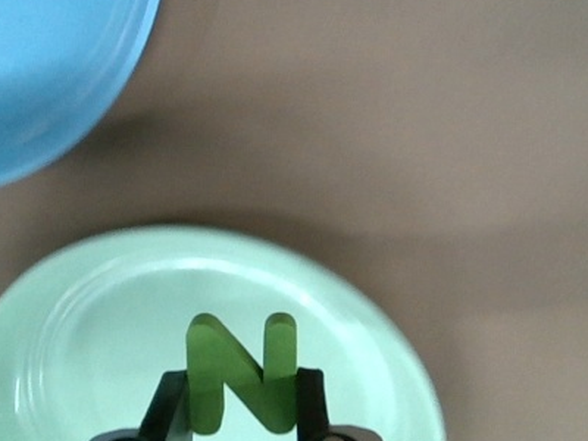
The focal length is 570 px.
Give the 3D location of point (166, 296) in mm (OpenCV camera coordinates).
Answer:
(-52, 31, 235)

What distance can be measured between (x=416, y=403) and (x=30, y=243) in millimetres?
171

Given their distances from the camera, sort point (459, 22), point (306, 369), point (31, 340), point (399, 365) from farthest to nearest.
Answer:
point (31, 340) → point (399, 365) → point (459, 22) → point (306, 369)

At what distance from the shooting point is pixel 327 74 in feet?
0.67

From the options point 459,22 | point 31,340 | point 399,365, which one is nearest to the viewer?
point 459,22

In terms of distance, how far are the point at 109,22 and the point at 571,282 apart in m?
0.20

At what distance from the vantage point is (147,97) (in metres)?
0.21

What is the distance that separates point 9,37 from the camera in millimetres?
203

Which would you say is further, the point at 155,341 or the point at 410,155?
the point at 155,341

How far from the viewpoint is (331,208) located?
221 millimetres

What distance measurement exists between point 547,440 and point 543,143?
13.2 centimetres

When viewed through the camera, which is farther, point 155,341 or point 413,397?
point 155,341

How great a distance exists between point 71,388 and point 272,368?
147 millimetres

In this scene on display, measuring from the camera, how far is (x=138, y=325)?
24.2cm

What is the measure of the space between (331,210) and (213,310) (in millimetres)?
64

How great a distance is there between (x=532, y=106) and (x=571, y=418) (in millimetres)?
135

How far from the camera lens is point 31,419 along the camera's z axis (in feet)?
0.85

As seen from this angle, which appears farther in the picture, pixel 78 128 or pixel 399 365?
pixel 399 365

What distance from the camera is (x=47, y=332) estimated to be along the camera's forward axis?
0.24 m

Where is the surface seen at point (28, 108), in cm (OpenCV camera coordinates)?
(-9.9, -4.2, 20.8)

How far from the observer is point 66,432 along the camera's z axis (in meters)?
0.27

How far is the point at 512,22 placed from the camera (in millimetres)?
191

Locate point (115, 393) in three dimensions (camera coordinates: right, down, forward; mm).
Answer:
(-81, 78, 258)
